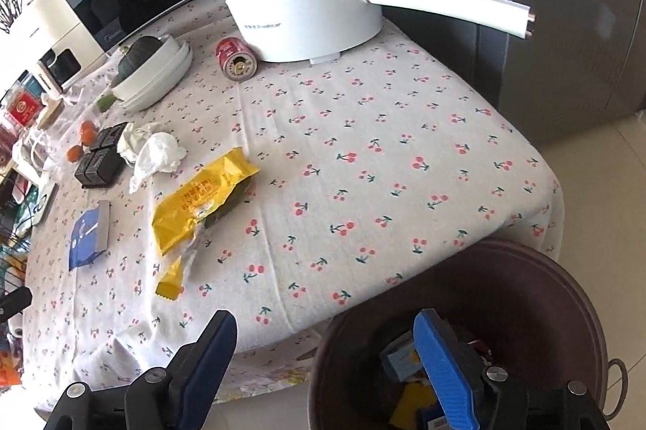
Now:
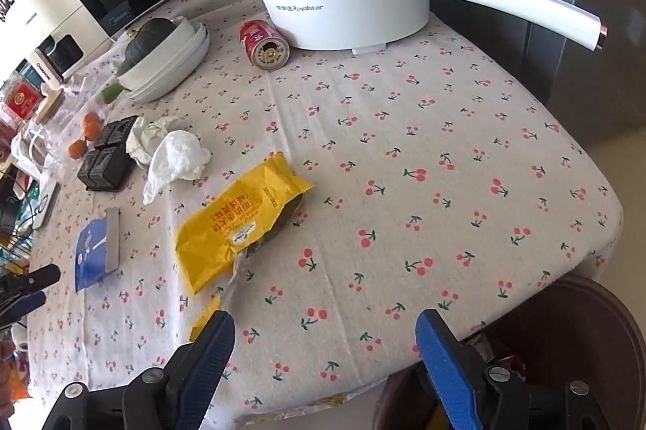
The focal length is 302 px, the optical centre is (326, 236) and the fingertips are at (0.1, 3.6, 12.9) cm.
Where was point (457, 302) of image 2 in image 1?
[373, 257]
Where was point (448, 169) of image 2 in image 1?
[376, 152]
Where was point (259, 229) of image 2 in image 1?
[215, 204]
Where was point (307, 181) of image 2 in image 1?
[257, 167]
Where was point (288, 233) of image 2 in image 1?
[240, 208]
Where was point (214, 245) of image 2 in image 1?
[181, 220]
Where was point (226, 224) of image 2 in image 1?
[192, 203]
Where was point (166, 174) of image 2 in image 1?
[149, 168]
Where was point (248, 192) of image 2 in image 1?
[210, 177]
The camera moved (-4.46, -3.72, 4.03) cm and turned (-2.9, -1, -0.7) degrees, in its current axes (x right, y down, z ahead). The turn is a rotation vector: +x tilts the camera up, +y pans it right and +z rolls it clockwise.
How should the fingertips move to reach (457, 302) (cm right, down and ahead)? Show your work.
Match in image 1: (373, 257)
Lens distortion: too large to triangulate
Estimated depth ≈ 17.4 cm
Right of the camera ≈ 8.2 cm
Down from the camera ≈ 4.2 cm
From the fingertips = (right, down, depth) − fingertips = (8.2, 4.2, 17.4) − (0.1, 3.6, 12.9) = (8.1, 0.6, 4.5) cm
Between the fingers? no
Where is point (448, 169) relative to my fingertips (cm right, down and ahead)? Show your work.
Match in image 1: (376, 152)
Lens distortion: too large to triangulate
Estimated depth ≈ 21.7 cm
Right of the camera ≈ 9.5 cm
Down from the camera ≈ -5.1 cm
From the fingertips = (right, down, depth) − fingertips = (9.5, -5.1, 21.7) − (0.1, 3.6, 12.9) = (9.4, -8.7, 8.8) cm
Between the fingers? no
